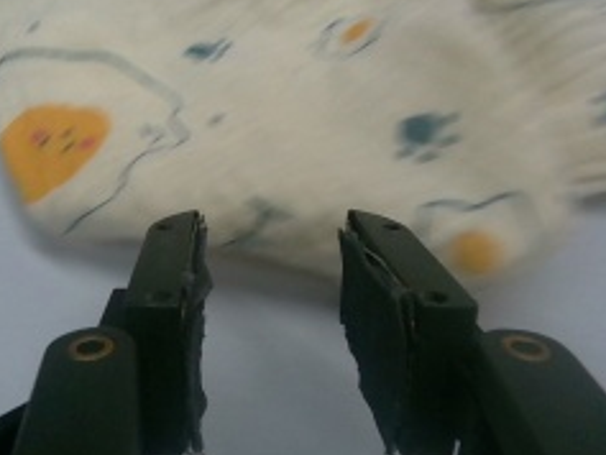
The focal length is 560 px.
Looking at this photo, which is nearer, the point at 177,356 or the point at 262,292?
the point at 177,356

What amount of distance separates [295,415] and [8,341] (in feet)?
0.249

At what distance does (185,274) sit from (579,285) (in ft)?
0.355

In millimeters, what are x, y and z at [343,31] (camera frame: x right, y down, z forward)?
(13, -65, 187)

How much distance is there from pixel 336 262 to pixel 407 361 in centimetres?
6.3

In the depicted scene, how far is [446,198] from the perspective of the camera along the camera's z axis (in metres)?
0.147

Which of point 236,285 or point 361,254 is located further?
point 236,285

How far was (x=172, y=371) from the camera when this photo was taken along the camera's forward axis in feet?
0.244

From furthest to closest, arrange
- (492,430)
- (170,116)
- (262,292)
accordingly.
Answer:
(170,116), (262,292), (492,430)

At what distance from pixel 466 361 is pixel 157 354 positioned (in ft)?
0.134

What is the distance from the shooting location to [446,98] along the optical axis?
0.562 ft

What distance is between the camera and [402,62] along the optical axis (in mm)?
178

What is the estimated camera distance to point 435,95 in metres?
0.172

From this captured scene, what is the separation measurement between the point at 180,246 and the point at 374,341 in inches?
1.36

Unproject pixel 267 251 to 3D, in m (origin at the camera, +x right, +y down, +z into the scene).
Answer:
(-0.010, 0.006, 0.144)

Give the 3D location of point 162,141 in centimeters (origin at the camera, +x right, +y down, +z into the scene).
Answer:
(-4.2, -2.6, 16.2)

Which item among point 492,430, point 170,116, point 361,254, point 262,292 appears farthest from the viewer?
point 170,116

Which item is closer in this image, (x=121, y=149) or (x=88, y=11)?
(x=121, y=149)

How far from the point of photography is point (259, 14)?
19.5 cm

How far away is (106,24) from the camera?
0.624ft

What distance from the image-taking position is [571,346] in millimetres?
140

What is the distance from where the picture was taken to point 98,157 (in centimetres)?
15.9
